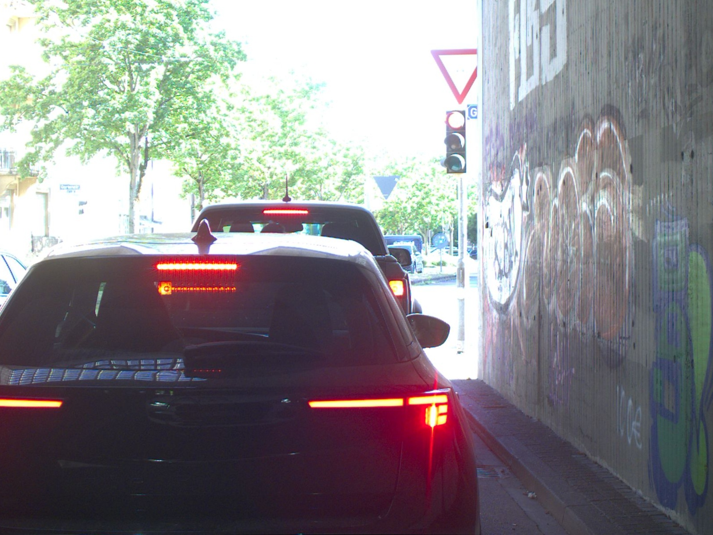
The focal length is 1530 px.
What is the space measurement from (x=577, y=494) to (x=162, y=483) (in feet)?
16.2

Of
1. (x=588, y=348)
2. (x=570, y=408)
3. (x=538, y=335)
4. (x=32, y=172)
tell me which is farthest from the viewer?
(x=32, y=172)

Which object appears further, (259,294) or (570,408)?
(570,408)

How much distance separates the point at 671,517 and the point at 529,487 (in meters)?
1.85

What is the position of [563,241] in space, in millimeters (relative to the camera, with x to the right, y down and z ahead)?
(1540, -192, 11412)

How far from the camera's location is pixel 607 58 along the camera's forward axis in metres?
9.74

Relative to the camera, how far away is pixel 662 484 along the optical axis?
8.16 m

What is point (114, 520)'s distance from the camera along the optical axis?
14.0ft

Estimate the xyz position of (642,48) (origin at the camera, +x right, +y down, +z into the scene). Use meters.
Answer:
(1.63, -1.23, 8.68)

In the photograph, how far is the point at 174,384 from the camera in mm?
4338

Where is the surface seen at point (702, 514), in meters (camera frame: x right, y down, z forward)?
(1.67, 1.18, 7.39)

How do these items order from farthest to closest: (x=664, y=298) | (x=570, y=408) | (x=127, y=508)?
(x=570, y=408)
(x=664, y=298)
(x=127, y=508)

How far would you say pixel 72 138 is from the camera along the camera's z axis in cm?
5714

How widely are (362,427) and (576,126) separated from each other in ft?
22.4

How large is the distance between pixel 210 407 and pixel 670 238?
426 cm

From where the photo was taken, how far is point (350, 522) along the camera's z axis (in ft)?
14.2

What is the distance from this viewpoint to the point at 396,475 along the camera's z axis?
172 inches

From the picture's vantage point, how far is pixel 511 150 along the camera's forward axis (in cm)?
1444

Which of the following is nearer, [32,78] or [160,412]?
[160,412]

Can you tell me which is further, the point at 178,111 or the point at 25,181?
the point at 25,181

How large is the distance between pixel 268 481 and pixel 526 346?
9.10 meters

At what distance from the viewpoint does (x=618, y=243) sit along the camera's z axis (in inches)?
371

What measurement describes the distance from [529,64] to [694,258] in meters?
6.00
